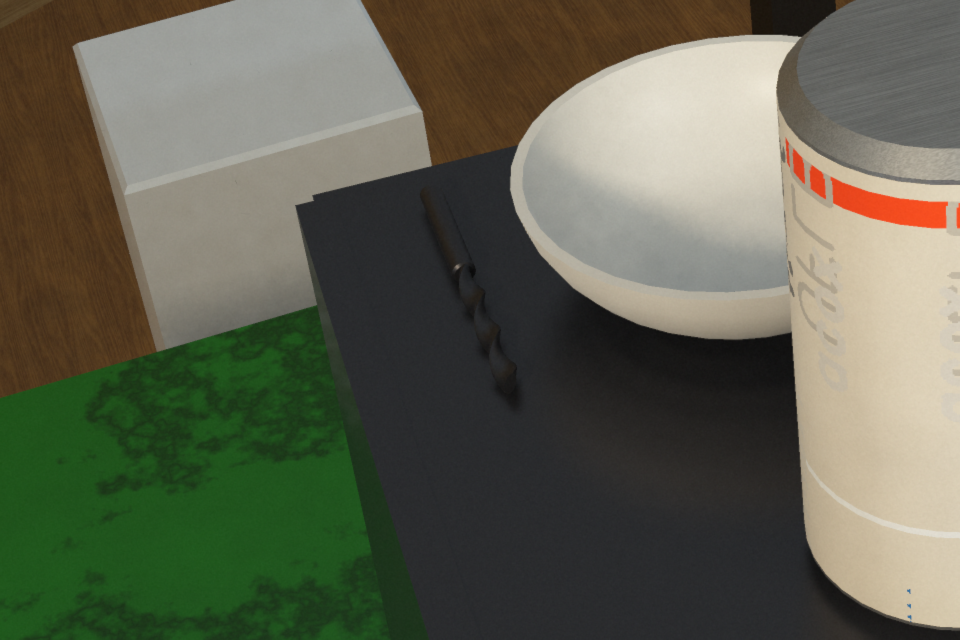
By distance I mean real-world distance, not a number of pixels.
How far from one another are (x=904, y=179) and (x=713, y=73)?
0.681 feet

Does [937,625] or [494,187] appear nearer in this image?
[937,625]

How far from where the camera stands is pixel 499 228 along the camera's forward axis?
0.635m

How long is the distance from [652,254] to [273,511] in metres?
0.447

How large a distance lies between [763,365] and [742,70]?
94mm

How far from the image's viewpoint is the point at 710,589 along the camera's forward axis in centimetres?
52.2

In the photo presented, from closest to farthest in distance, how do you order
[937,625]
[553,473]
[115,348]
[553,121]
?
[937,625], [553,473], [553,121], [115,348]

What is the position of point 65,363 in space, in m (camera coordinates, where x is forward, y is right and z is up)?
(2.529, -0.433, -0.045)

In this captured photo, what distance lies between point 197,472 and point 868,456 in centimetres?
61.1

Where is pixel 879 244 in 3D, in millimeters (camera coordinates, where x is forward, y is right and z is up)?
(442, 73, 14)

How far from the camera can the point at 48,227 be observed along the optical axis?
2.729 metres

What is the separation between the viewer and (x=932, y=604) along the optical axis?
49.5 centimetres

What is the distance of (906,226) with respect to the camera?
0.437m

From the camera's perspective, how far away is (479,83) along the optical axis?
9.338 ft

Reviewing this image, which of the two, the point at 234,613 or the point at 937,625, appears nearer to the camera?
the point at 937,625

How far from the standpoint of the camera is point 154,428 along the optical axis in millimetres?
1081

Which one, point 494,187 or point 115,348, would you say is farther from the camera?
point 115,348

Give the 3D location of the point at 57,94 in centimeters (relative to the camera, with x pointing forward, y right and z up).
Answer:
(295.1, -51.6, 27.5)

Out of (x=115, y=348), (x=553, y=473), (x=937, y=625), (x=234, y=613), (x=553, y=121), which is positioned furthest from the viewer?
(x=115, y=348)

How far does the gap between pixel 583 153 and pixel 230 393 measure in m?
0.497

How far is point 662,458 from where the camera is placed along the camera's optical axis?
557 mm

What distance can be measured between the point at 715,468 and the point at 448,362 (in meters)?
0.078

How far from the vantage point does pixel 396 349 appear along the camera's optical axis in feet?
1.972
